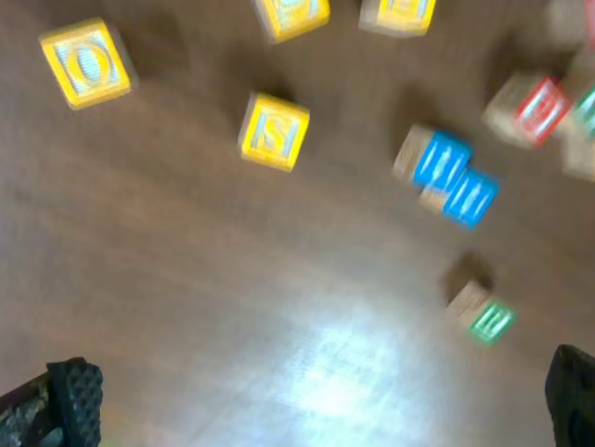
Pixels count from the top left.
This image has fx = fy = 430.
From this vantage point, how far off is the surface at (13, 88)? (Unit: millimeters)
approximately 227 millimeters
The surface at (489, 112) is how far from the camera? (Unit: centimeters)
approximately 28.1 centimeters
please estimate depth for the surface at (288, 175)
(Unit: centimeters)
approximately 27.4 centimeters
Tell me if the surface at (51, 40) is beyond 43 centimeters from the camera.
no
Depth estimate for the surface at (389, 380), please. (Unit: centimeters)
approximately 35.6 centimeters
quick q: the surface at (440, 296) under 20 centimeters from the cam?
no
